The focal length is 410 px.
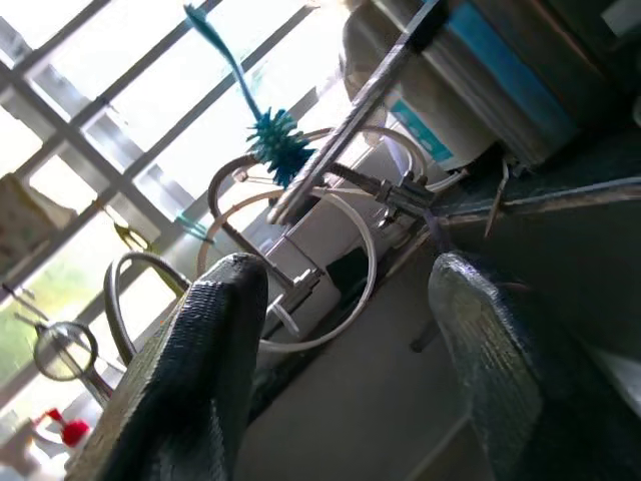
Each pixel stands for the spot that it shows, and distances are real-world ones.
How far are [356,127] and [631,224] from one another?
9.17 inches

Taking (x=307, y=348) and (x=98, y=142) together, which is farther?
(x=98, y=142)

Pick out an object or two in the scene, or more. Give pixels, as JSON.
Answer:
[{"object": "blue band", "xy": [512, 68]}]

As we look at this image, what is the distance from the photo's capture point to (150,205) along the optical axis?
1.949ft

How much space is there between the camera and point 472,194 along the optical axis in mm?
488

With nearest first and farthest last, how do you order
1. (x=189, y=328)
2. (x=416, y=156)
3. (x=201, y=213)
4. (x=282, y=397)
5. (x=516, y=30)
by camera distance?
1. (x=189, y=328)
2. (x=516, y=30)
3. (x=416, y=156)
4. (x=282, y=397)
5. (x=201, y=213)

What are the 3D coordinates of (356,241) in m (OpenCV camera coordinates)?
(0.046, -0.001, 0.591)

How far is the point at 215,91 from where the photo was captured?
0.60 m

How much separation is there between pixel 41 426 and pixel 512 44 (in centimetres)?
68.8

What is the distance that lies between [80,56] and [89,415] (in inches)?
20.57

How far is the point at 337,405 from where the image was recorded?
53.5 centimetres

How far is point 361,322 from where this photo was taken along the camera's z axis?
0.54 meters

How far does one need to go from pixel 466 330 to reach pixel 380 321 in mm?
474

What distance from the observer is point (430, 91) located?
1.445ft

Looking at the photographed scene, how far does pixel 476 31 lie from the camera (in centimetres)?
34.4

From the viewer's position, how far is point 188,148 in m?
0.64

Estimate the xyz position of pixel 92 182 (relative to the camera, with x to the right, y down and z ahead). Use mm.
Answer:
(-346, -87, 588)
